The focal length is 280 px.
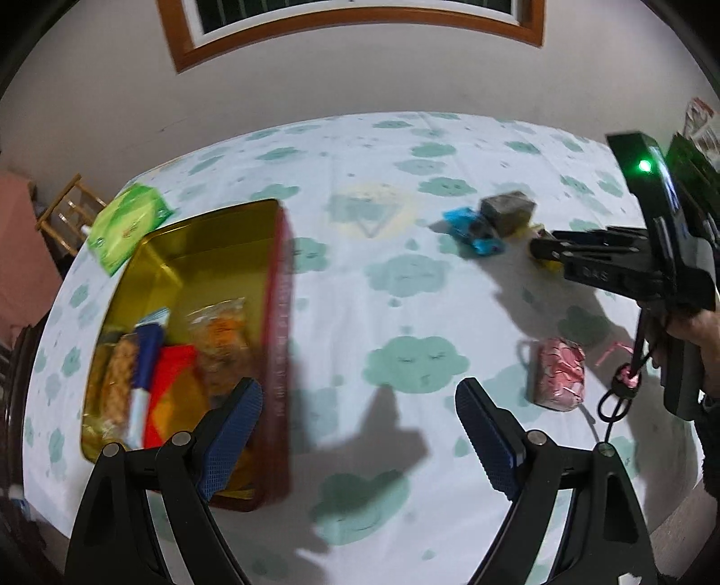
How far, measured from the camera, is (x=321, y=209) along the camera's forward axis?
286 mm

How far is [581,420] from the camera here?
0.147 m

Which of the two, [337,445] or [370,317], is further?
[370,317]

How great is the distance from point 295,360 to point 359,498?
10.8 cm

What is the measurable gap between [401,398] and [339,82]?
3.775 ft

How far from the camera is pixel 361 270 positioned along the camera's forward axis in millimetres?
236

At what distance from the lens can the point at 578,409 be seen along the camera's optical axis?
152mm

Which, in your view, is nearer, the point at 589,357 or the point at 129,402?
the point at 129,402

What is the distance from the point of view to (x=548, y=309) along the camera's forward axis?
0.200m

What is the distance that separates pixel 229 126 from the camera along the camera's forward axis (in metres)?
0.925

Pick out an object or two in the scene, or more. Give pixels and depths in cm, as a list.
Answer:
- seaweed pack [509, 212]: 21.8 cm
- red toffee tin [281, 315]: 19.3 cm
- green tissue pack [128, 230]: 27.2 cm
- pink wrapped snack [560, 376]: 14.6 cm

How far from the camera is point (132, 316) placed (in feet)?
0.695

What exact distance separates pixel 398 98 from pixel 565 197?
3.087ft

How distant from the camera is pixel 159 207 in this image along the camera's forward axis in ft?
0.991

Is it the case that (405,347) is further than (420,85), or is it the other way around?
(420,85)

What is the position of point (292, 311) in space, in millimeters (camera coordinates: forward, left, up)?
(220, 54, -4)

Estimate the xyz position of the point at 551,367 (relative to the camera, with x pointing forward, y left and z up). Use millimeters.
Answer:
(155, -133, -42)

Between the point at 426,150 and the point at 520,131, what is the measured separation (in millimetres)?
258
